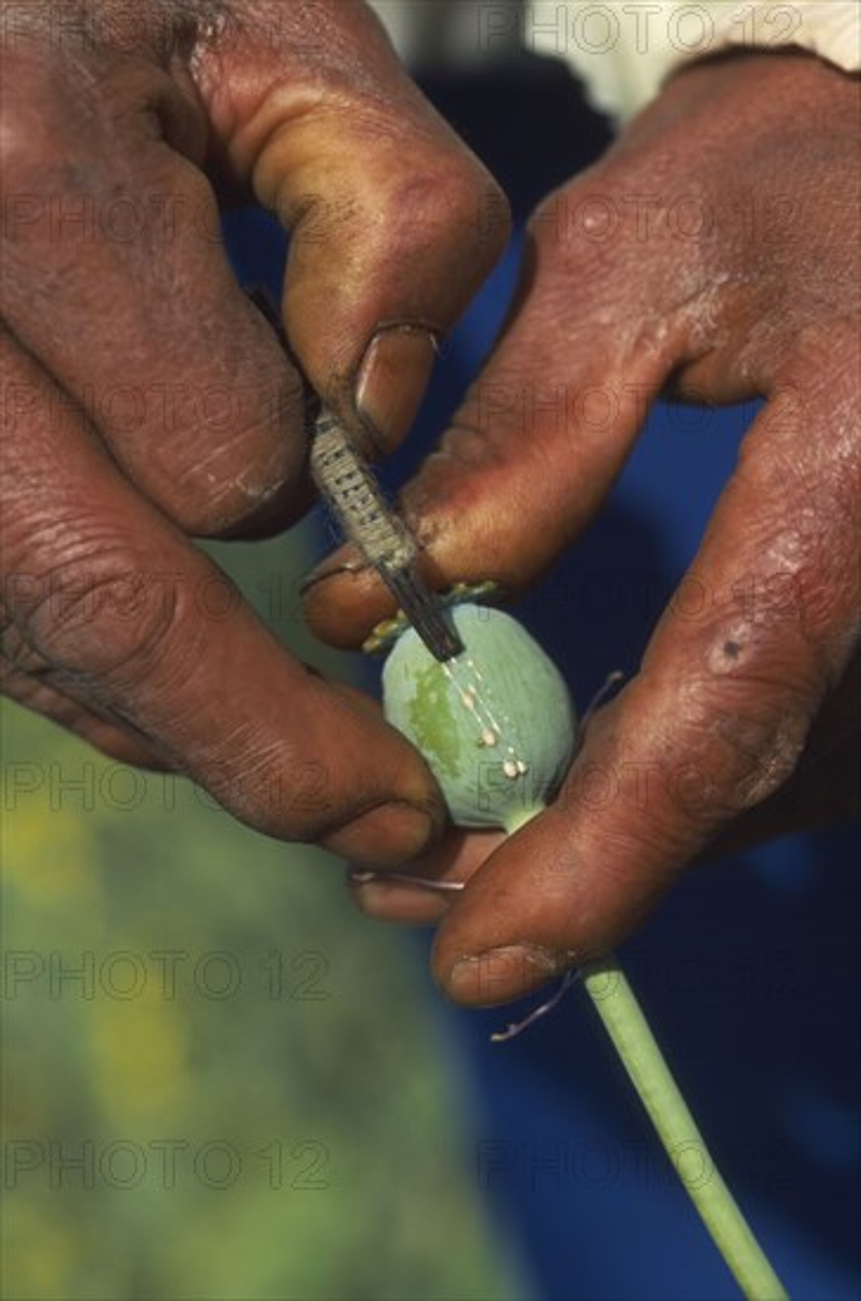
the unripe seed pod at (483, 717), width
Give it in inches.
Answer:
~1.3 inches.
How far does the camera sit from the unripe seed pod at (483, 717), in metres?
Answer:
~0.425 metres.
